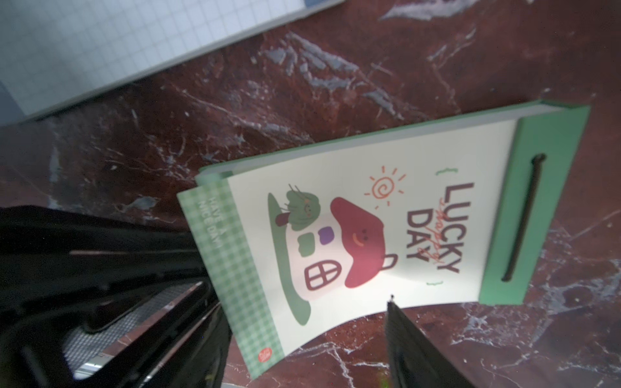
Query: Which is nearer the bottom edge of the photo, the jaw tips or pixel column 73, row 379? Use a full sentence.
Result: Pixel column 73, row 379 is nearer the bottom of the photo than the jaw tips.
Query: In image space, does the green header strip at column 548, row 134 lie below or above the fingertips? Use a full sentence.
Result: In the image, the green header strip at column 548, row 134 is above the fingertips.
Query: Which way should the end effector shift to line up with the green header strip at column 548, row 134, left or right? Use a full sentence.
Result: For alignment with the green header strip at column 548, row 134, the direction of travel is right.
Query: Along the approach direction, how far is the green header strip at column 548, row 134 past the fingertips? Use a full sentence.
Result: Only counting the approach direction, the green header strip at column 548, row 134 is forward of the fingertip plane by 1.3cm.
